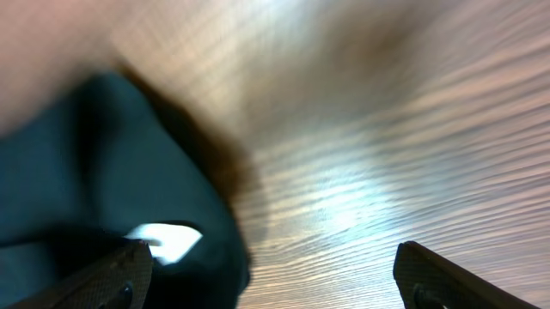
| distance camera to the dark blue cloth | 183 mm |
